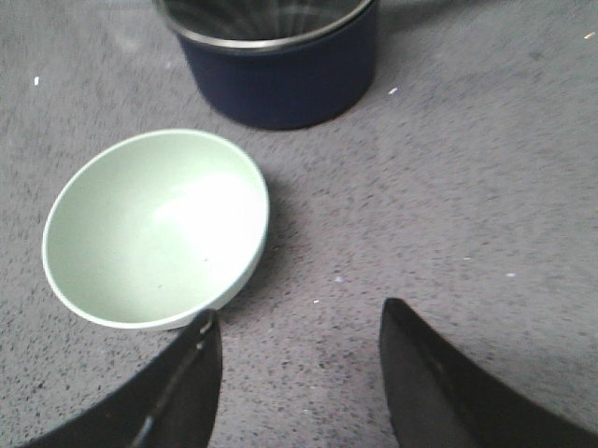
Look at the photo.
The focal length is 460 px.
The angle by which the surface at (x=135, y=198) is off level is 60 deg.
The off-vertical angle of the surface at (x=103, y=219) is 26 deg.
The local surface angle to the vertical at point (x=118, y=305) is 29 deg.
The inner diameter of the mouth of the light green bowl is 131 mm.
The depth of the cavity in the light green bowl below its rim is 55 mm.
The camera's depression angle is 60 deg.
